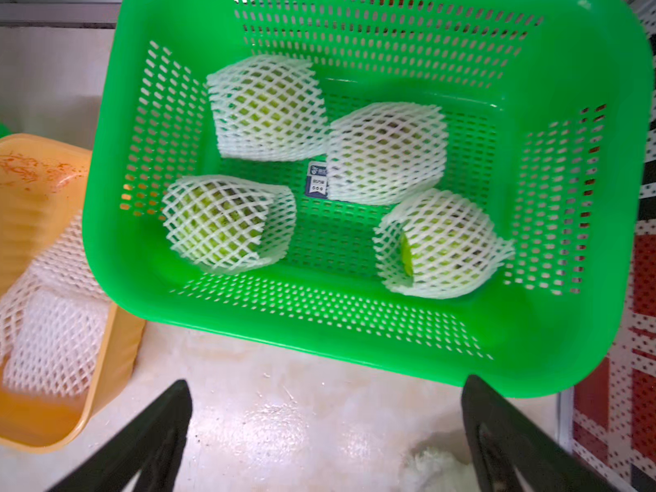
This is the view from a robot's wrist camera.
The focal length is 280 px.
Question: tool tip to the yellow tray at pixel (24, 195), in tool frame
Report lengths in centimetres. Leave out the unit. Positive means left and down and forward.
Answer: +30.7, -0.1, +20.7

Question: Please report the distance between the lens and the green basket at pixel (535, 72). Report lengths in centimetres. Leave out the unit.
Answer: 23.1

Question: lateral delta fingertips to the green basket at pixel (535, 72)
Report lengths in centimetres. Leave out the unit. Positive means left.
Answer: -17.8

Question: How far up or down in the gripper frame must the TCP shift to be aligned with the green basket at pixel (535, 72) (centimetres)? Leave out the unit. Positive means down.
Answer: -10.3

